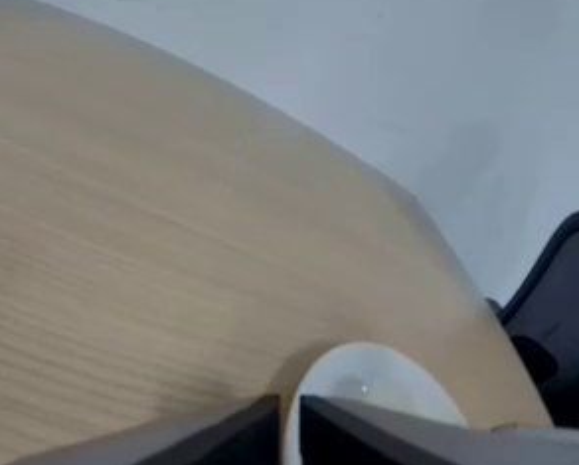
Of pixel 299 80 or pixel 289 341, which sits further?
pixel 299 80

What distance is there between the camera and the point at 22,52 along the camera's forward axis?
231 millimetres

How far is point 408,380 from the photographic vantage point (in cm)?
17.1

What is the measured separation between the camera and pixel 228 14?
43.9 centimetres

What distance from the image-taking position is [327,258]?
10.21 inches

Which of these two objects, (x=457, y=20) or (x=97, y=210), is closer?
(x=97, y=210)

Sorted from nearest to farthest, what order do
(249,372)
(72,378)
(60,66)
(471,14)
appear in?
(72,378) → (249,372) → (60,66) → (471,14)

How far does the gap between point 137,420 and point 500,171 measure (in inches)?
34.21

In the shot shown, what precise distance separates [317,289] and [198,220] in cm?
10.0

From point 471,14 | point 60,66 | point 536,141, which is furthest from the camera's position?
point 536,141

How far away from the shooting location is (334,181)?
1.372 ft

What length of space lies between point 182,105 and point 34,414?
1.091 ft

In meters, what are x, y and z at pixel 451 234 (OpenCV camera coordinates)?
(0.450, 0.001, 0.779)

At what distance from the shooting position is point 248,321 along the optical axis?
6.40 inches

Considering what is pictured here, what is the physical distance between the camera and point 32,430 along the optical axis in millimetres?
70

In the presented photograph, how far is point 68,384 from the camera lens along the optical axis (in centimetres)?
8.9

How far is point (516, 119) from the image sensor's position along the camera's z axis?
599 mm

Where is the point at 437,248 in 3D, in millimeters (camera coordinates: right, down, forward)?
(256, 25, 489)

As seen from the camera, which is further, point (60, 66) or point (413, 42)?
point (413, 42)

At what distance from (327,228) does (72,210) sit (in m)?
0.222

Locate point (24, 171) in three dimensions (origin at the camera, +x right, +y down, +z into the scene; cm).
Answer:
(-16.0, -4.0, 14.3)

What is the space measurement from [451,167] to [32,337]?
772 millimetres

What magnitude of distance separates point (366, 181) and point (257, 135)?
0.735 feet
